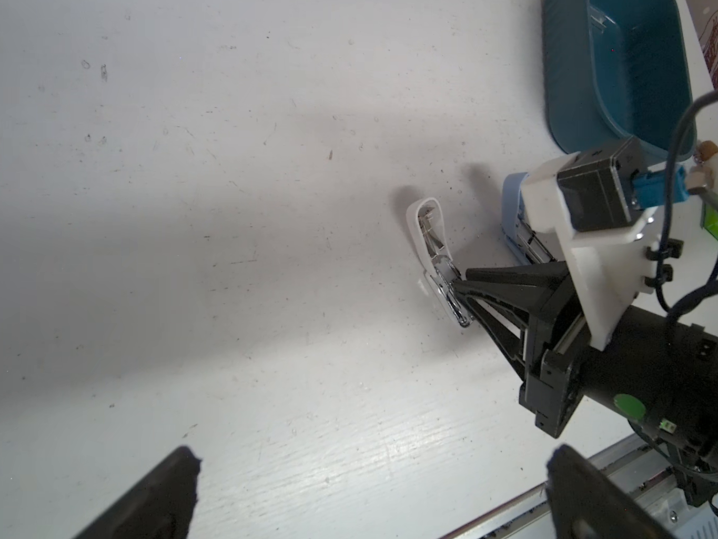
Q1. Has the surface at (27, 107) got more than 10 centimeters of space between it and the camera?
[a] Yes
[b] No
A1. [a]

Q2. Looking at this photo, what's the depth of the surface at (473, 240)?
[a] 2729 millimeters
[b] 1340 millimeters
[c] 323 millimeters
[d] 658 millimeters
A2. [c]

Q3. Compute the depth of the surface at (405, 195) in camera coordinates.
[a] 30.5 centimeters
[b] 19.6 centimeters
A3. [a]

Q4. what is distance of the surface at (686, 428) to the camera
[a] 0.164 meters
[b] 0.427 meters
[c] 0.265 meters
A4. [a]

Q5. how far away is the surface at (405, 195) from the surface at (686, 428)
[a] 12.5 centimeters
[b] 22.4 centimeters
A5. [b]

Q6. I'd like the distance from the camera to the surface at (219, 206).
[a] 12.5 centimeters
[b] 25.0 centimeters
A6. [b]

